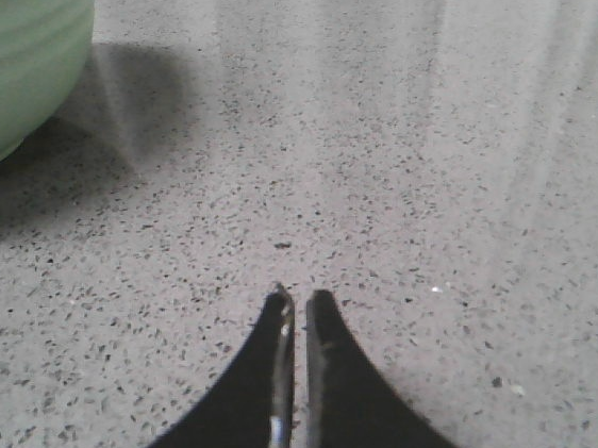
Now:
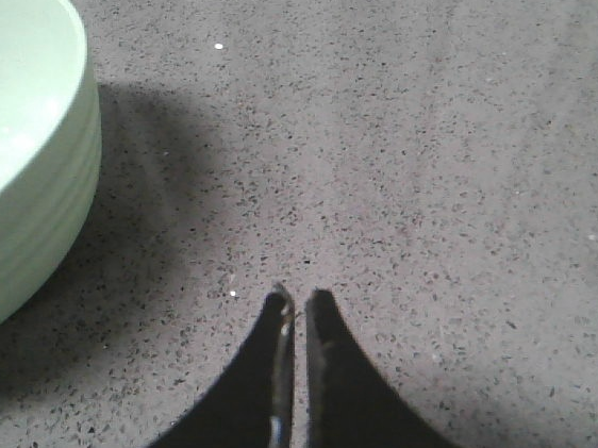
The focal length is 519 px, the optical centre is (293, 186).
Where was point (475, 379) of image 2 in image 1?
[447, 224]
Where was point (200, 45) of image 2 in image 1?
[196, 21]
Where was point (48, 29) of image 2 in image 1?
out of view
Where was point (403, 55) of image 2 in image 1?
[383, 27]
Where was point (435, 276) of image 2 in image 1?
[409, 157]
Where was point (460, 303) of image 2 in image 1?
[433, 175]
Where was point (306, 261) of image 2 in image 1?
[283, 149]
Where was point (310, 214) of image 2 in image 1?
[289, 120]
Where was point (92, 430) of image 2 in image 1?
[51, 260]
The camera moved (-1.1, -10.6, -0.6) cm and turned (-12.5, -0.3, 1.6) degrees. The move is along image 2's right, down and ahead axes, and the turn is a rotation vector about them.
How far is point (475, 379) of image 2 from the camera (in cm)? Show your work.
Same point in image 1: (447, 224)
Lens distortion: small
Without the rotation = (447, 224) rotated by (12.5, 0.3, -1.6) degrees = (451, 106)
Parallax in y = 106 − 379 = -273 px
Pixels from centre = 106 − 186 = -80 px
Depth = (focal length × move down − pixels from centre × move ahead) ÷ parallax = (519 × (-10.6) − (-80) × (-0.6)) ÷ (-273) = (-5501.4 − 48) ÷ (-273) = -5549.4 ÷ (-273) = 20.3 cm
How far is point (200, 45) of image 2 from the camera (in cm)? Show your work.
Same point in image 1: (196, 21)
Lens distortion: small
Without the rotation = (196, 21) rotated by (12.5, 0.3, -1.6) degrees = (182, -112)
Parallax in y = -112 − 45 = -157 px
Pixels from centre = -112 − 186 = -298 px
Depth = (focal length × move down − pixels from centre × move ahead) ÷ parallax = (519 × (-10.6) − (-298) × (-0.6)) ÷ (-157) = (-5501.4 − 178.8) ÷ (-157) = -5680.2 ÷ (-157) = 36.2 cm
